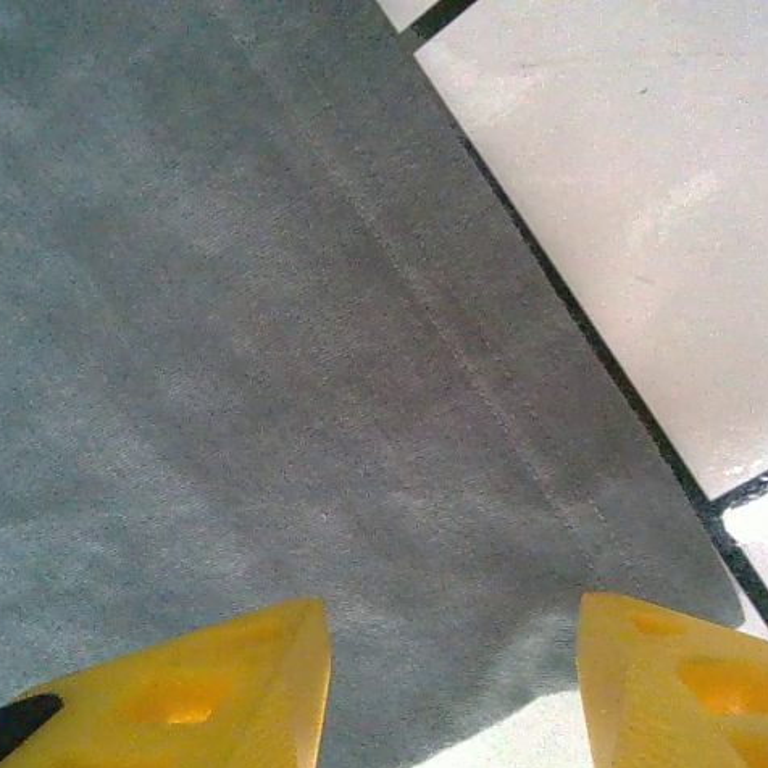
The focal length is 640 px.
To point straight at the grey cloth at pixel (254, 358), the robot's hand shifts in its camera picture up.
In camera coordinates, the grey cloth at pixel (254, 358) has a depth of 4.9 inches.
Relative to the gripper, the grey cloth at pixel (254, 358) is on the left.
